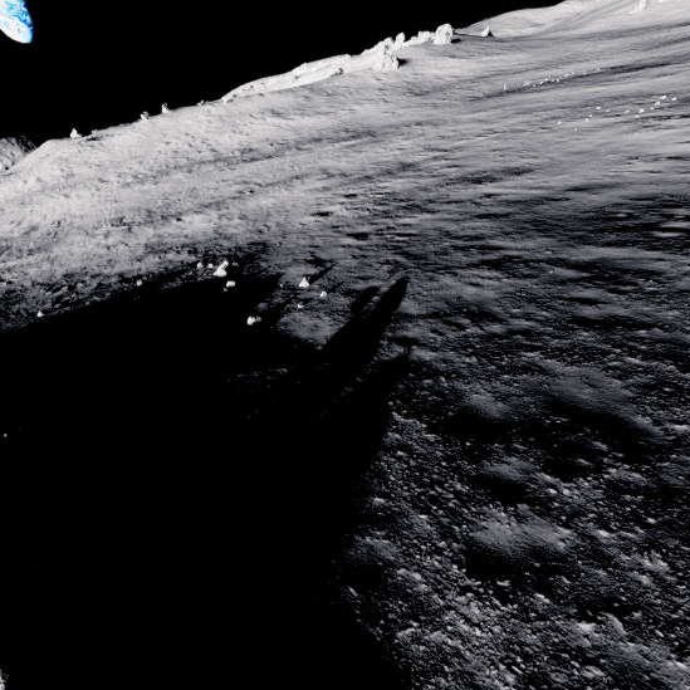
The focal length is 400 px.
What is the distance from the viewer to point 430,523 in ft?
15.5

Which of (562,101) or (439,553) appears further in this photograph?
(562,101)

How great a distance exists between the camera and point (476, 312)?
9.18 m

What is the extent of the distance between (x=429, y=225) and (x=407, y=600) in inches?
551

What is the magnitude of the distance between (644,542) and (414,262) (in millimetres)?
9710

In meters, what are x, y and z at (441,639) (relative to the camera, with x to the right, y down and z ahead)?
(0.88, 2.67, 3.68)

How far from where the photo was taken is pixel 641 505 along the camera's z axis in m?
4.52

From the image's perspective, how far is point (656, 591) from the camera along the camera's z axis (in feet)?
12.3

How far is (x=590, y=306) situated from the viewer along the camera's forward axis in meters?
8.68

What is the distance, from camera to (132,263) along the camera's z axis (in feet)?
69.3

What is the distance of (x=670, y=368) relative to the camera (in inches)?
255

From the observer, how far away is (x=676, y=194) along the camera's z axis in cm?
1354

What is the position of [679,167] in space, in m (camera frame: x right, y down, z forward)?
(12.99, -6.90, 15.73)

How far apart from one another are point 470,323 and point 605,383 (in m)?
2.98

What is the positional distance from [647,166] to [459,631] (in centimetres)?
1984

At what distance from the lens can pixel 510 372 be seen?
7059 mm

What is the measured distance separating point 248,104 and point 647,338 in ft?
221

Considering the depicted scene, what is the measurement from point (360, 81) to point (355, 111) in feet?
53.4

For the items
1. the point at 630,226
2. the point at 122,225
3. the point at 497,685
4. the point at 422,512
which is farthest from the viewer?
the point at 122,225

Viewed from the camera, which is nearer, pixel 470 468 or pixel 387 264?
pixel 470 468

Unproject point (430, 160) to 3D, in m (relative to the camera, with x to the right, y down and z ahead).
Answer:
(5.50, -11.92, 25.88)

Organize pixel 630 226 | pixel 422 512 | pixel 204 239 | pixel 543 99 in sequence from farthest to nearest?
pixel 543 99
pixel 204 239
pixel 630 226
pixel 422 512

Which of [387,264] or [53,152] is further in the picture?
[53,152]
